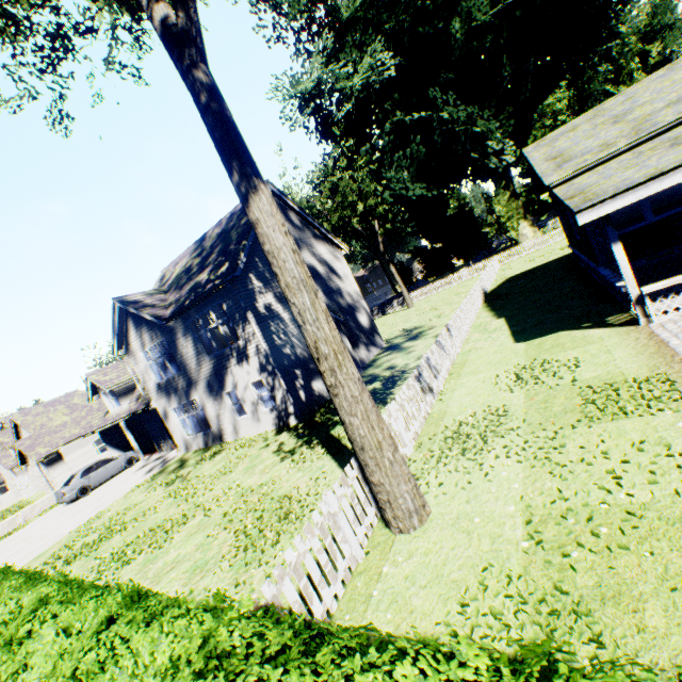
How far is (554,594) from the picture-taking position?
378 cm

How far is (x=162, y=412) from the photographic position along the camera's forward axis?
65.6ft

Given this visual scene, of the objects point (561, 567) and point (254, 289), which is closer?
point (561, 567)

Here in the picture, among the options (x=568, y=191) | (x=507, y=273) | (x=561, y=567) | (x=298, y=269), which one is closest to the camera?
(x=561, y=567)

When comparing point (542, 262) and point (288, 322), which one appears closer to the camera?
point (288, 322)

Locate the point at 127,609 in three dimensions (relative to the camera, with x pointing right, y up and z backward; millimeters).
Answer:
(-2736, -3432, -4367)

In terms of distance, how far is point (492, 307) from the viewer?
757 inches

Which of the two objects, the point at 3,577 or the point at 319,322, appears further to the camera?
the point at 3,577

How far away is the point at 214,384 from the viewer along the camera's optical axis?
55.7 ft

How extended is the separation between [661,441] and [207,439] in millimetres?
18711

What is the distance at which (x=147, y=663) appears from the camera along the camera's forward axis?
312 centimetres

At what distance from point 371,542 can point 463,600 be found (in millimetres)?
1983

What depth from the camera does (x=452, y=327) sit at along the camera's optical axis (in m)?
14.3

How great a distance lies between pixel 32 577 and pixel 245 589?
15.4 ft

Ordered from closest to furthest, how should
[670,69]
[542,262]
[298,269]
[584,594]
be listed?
1. [584,594]
2. [298,269]
3. [670,69]
4. [542,262]

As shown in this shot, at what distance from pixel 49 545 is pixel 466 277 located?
41.1 meters

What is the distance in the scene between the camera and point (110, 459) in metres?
23.1

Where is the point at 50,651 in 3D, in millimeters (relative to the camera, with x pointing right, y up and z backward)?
(-3509, -3754, -4121)

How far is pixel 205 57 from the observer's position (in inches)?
217

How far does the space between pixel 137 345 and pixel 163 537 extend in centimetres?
1205

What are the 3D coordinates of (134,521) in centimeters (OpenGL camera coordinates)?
(-764, -670, -1264)

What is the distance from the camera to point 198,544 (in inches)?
346

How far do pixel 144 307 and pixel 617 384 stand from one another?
18799mm
